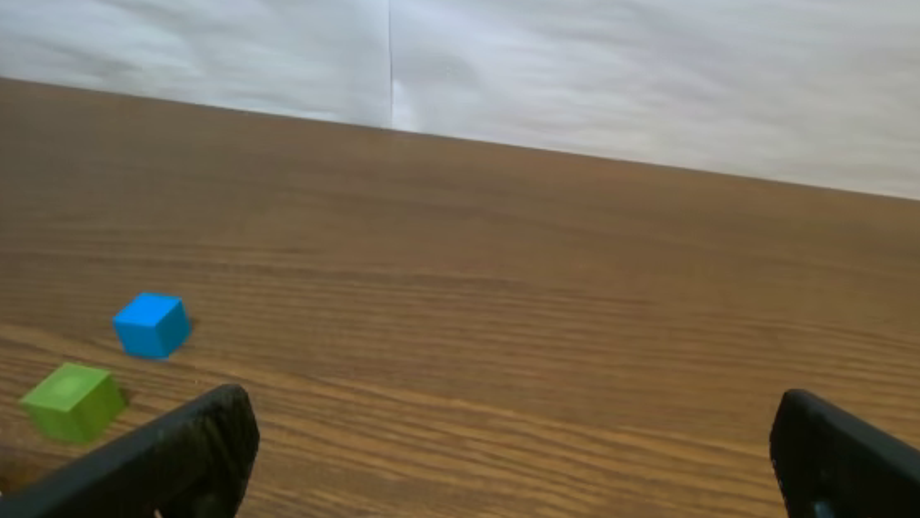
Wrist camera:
What's the range from the camera to the blue cube @ 151,325? Use millimetres. 312
